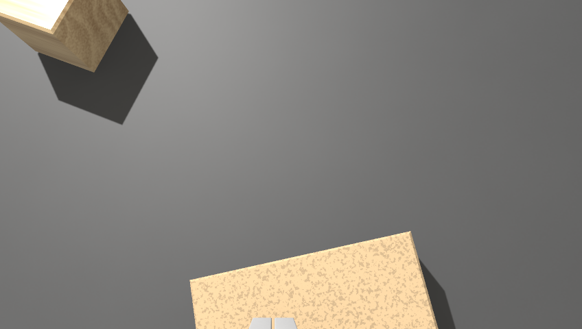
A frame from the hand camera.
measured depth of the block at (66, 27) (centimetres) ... 20.5
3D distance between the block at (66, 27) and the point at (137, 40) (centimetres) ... 3.6
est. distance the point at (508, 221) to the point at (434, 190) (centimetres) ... 2.9
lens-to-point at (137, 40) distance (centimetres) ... 23.4
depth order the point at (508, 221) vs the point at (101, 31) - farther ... point at (101, 31)
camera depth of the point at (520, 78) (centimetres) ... 20.3
